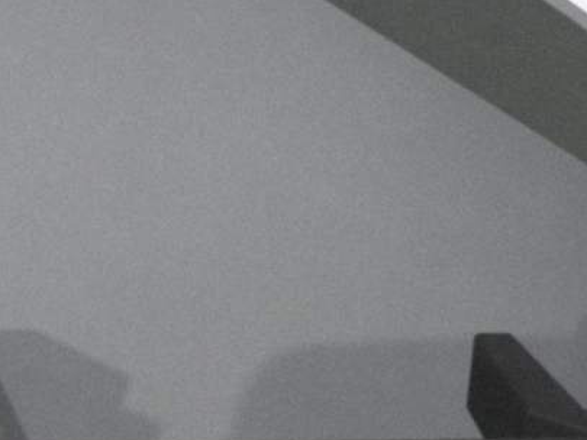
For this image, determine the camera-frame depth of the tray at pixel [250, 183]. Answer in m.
roughly 0.156 meters
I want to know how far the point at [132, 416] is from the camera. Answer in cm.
roughly 14.4 centimeters
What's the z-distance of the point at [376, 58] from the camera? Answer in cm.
roughly 17.0 centimeters
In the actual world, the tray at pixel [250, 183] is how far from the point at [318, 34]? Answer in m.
roughly 0.041 meters
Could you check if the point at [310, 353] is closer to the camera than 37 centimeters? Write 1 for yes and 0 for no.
1
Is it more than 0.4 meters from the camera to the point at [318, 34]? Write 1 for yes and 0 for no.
0
